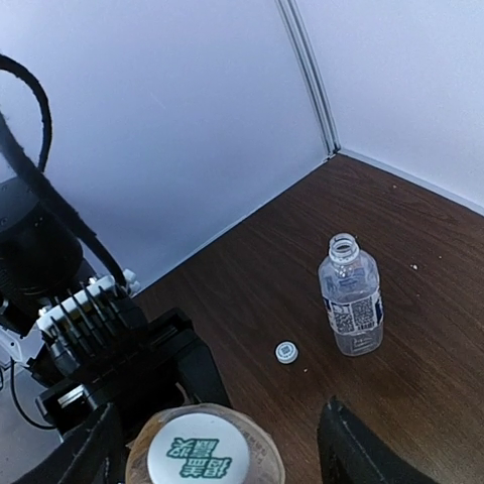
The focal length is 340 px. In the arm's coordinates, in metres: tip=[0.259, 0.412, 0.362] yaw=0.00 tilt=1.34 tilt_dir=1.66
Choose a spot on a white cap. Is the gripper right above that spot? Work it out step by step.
White cap: at (200, 446)
Spot straight below the gripper: (219, 423)
Offset right in the picture ≈ -0.002 m
Offset up in the picture ≈ -0.010 m
Picture right, in the arm's axes = (cos(yaw), sin(yaw)) = (cos(0.00), sin(0.00)) = (1.000, 0.000)
Picture up, in the arm's axes = (-sin(yaw), cos(yaw)) = (0.000, 1.000)
Move = offset right × picture right + offset up × picture up = -0.002 × (1.000, 0.000) + (-0.010) × (0.000, 1.000) = (-0.002, -0.010) m
Goal = tip + move = (0.259, 0.412) + (-0.002, -0.010) = (0.257, 0.402) m
Distance to move = √((-0.002)² + (-0.010)²) = 0.010 m
Lined up (within 0.02 m)? 0.010 < 0.02, so yes
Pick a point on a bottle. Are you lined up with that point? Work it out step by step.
Bottle: at (349, 277)
Spot straight below the gripper: (219, 423)
Offset right in the picture ≈ 0.072 m
Offset up in the picture ≈ 0.196 m
Picture right, in the arm's axes = (cos(yaw), sin(yaw)) = (cos(0.00), sin(0.00)) = (1.000, 0.000)
Picture up, in the arm's axes = (-sin(yaw), cos(yaw)) = (0.000, 1.000)
Move = offset right × picture right + offset up × picture up = 0.072 × (1.000, 0.000) + 0.196 × (0.000, 1.000) = (0.072, 0.196) m
Goal = tip + move = (0.259, 0.412) + (0.072, 0.196) = (0.331, 0.608) m
Distance to move = √(0.072² + 0.196²) = 0.209 m
Lined up (within 0.02 m)? 0.209 ≥ 0.02, so no
